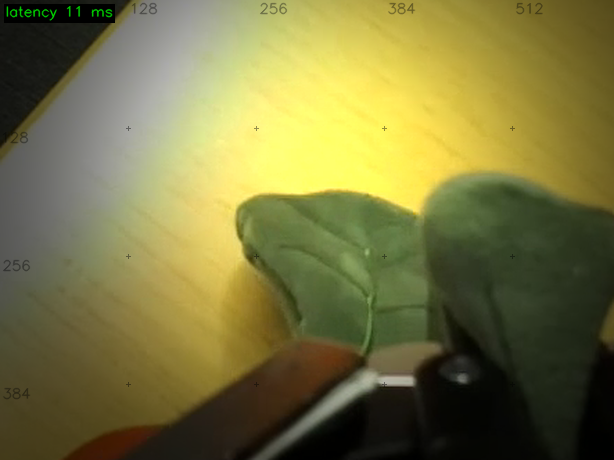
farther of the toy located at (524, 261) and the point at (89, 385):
The point at (89, 385)
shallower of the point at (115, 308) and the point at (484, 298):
The point at (484, 298)
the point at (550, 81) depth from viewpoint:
322 mm
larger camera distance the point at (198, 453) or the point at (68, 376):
The point at (68, 376)
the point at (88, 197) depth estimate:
283 mm
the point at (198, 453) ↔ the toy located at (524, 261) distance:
57 mm
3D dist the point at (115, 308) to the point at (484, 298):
153 mm
